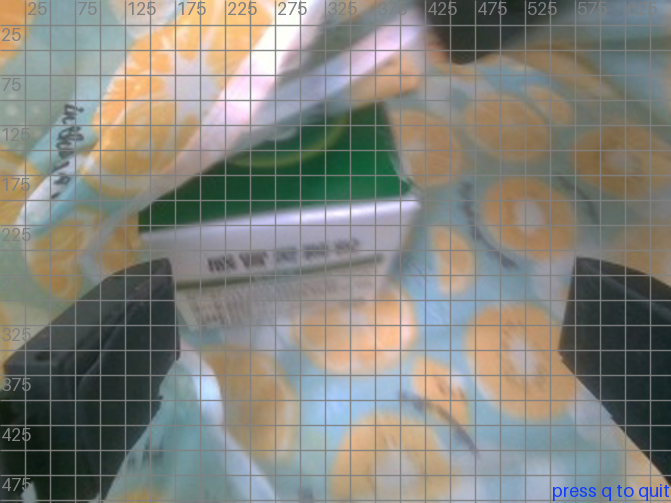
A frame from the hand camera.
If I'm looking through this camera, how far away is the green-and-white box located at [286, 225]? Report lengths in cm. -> 12.9 centimeters
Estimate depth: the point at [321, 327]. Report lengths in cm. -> 18.6 centimeters
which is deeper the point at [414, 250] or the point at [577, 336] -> the point at [414, 250]
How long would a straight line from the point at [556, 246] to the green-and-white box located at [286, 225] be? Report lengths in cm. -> 13.9 centimeters
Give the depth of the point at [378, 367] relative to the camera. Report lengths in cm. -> 18.1 centimeters
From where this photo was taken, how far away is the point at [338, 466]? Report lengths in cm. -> 16.4 centimeters
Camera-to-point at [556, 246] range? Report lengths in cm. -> 20.8 centimeters
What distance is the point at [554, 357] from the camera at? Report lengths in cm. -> 18.8 centimeters
